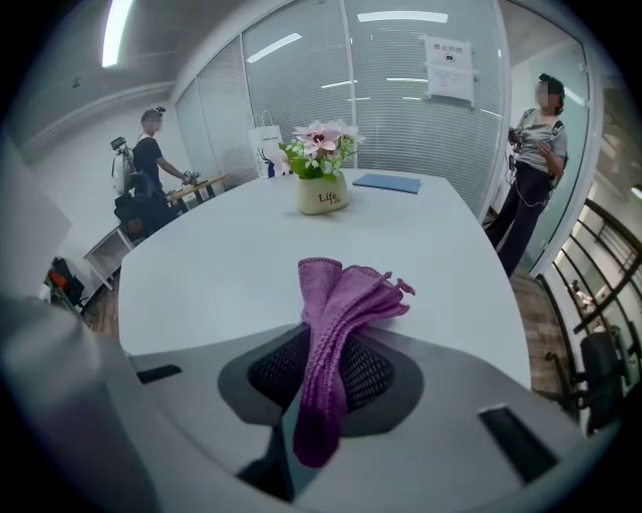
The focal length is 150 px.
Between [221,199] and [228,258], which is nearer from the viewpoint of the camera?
[228,258]

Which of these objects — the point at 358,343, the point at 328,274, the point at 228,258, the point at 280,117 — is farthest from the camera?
the point at 280,117

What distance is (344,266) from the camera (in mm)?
200

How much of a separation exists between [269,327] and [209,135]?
2.942 meters

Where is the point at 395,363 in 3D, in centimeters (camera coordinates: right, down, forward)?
(3.1, 4.9, 5.4)

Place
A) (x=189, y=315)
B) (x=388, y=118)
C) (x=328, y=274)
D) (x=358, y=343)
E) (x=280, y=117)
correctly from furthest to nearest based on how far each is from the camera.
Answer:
(x=280, y=117), (x=388, y=118), (x=189, y=315), (x=328, y=274), (x=358, y=343)

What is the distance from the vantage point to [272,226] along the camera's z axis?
311mm

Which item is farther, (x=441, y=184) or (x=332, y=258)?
(x=441, y=184)

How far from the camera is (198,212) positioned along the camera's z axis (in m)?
0.495

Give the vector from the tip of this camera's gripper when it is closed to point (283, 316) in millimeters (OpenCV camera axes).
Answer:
(-35, 14, 43)

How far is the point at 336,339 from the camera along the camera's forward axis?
0.082m

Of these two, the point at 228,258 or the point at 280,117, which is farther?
the point at 280,117

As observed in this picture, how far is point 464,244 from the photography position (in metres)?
0.203

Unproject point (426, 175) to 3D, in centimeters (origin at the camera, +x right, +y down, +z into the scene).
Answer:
(47.2, -35.0, 57.2)

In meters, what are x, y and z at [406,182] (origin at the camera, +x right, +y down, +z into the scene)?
(0.284, -0.237, 0.454)

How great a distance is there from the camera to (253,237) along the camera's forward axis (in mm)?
285

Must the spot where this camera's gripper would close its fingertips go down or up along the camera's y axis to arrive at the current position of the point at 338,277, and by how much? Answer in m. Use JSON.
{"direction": "up", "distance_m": 0.034}

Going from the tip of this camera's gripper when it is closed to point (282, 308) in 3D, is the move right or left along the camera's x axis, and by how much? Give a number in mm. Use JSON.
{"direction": "left", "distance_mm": 38}

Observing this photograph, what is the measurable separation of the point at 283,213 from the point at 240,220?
0.389ft

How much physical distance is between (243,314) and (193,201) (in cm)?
281.6

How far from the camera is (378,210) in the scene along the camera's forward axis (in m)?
0.319

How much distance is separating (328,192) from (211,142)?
273.4cm

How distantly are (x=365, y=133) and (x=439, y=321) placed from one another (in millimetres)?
1332

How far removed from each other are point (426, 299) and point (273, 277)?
0.189m

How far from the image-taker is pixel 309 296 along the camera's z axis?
0.104m

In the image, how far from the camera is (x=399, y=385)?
43mm

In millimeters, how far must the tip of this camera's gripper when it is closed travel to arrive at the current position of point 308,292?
25
